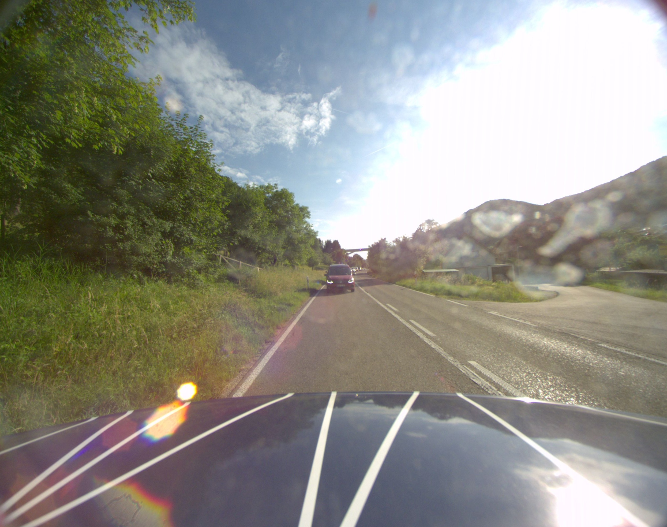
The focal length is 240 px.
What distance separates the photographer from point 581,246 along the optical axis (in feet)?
120

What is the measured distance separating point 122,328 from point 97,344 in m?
0.62

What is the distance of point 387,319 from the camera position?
24.6 feet

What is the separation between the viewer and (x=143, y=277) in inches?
355

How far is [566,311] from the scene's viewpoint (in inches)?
346

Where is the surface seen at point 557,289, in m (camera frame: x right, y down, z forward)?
(20.03, 2.36, 21.63)

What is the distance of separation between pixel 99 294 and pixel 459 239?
46.6 meters

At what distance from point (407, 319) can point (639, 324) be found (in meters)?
6.35

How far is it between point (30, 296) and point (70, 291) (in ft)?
3.34

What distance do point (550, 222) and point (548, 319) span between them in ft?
144

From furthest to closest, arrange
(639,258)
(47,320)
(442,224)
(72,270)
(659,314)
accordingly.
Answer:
1. (639,258)
2. (442,224)
3. (659,314)
4. (72,270)
5. (47,320)

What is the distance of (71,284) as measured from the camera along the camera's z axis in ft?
17.8

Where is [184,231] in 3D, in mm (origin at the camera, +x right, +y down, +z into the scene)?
(-5427, -1135, 8934)

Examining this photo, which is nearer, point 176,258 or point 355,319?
point 355,319

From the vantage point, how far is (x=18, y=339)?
385 cm

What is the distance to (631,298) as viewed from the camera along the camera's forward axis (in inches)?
574

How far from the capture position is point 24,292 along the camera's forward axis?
4.49 metres

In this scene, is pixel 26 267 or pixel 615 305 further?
pixel 615 305

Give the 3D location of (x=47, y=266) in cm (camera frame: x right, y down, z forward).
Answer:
(-651, 7, 557)

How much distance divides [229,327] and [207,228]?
674 centimetres

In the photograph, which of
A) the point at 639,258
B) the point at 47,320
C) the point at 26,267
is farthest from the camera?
the point at 639,258

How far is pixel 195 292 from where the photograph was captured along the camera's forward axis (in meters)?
8.40

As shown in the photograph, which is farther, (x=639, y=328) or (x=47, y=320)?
(x=639, y=328)
